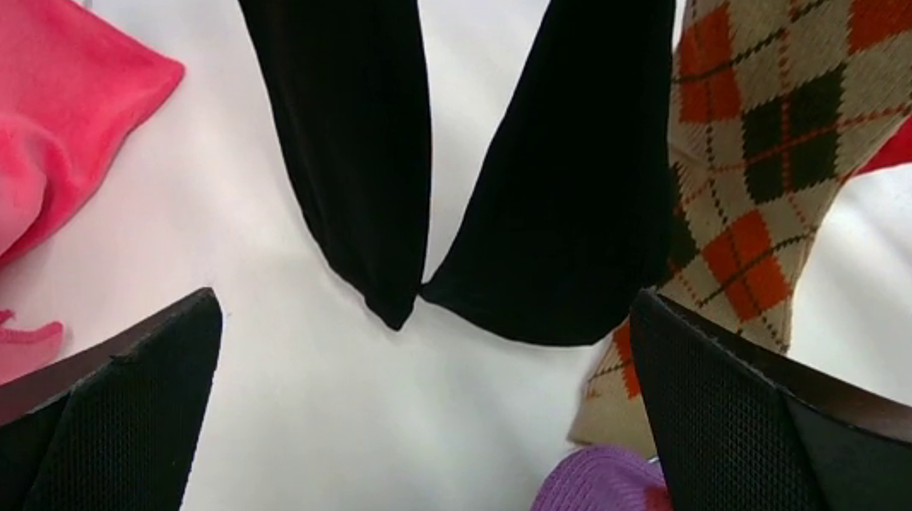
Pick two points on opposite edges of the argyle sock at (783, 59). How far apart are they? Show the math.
Actual size ≈ 6.8 cm
Opposite edges: (686, 7), (900, 122)
Apparent size = √((900 − 686)² + (122 − 7)²) = 243 px
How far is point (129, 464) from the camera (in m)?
0.10
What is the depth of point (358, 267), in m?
0.29
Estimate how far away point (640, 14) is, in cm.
13.7
